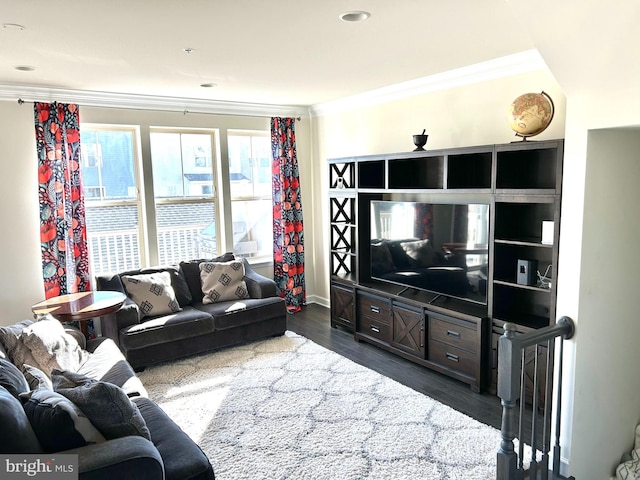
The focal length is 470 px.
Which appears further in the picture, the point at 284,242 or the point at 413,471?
the point at 284,242

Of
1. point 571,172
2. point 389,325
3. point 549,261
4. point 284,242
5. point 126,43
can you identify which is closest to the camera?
point 571,172

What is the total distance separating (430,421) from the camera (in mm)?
3131

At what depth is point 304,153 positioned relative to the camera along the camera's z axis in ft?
19.8

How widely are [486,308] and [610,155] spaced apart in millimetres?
1742

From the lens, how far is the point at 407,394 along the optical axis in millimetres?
3529

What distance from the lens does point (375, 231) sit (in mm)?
4703

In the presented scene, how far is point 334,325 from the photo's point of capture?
17.1 feet

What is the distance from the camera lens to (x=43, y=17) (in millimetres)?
2469

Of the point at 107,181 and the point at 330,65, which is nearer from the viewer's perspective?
the point at 330,65

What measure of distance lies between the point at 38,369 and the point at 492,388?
3.06 m

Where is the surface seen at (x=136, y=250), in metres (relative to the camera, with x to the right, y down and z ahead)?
(-2.00, 0.11, 5.09)

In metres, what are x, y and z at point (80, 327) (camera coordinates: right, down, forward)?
(-2.20, 0.80, 4.29)

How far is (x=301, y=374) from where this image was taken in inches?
155

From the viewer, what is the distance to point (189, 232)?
5.40 m

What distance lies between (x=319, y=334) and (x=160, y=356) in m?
1.65

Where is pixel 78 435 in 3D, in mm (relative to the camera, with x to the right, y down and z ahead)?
(-968, 783, 1868)

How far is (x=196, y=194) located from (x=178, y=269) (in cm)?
98

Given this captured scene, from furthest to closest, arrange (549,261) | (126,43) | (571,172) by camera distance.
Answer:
(549,261) > (126,43) > (571,172)

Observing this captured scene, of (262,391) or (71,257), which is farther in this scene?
(71,257)

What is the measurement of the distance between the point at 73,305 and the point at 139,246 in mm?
1295

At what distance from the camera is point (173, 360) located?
4277 mm

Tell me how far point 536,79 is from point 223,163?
3.42 meters
